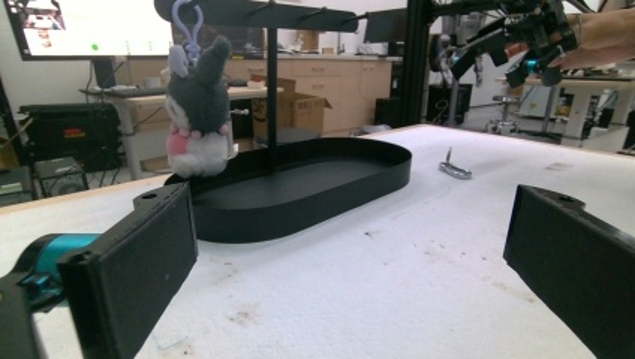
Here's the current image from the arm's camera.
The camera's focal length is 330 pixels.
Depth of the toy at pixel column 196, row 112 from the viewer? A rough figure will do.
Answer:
Seen from the camera, the toy at pixel column 196, row 112 lies at a depth of 29 centimetres.
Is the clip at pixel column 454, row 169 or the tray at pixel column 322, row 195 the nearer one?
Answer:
Between the clip at pixel column 454, row 169 and the tray at pixel column 322, row 195, the lens is nearest to the tray.
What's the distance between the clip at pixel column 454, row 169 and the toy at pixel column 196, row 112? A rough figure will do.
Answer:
Straight-line distance, the clip at pixel column 454, row 169 to the toy at pixel column 196, row 112: 32 centimetres.
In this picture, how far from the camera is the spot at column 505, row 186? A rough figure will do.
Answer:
The distance from the camera to the spot at column 505, row 186 is 38 centimetres.
